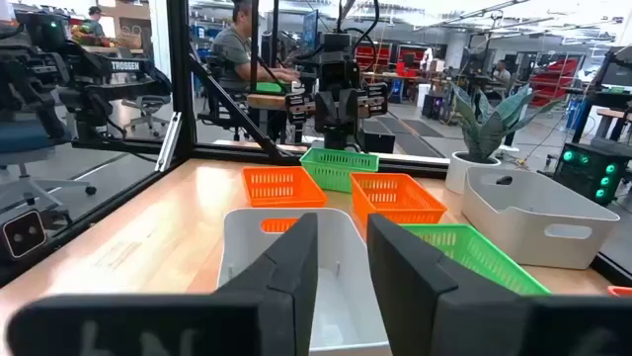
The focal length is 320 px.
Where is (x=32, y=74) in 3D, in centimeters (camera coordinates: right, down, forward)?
(-51.5, -18.8, 57.0)

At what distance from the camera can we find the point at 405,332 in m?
0.075

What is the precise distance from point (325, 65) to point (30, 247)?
0.496 meters

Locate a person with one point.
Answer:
(237, 44)

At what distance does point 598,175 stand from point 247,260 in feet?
10.566

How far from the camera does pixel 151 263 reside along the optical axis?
384mm

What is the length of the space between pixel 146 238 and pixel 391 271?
17.20 inches

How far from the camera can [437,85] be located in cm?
406.8

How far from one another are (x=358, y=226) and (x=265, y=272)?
1.508 feet

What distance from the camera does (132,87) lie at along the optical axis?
0.853 meters

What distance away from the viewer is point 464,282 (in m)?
0.062

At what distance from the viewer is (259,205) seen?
20.38 inches

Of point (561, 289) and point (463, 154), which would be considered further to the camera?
point (463, 154)

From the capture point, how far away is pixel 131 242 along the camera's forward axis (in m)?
0.422

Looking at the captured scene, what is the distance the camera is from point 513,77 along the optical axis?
3.675m

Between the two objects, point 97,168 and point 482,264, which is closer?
point 482,264

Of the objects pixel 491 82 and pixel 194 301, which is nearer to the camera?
pixel 194 301

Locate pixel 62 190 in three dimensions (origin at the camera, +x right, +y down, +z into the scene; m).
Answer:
(-1.773, 0.078, 2.197)
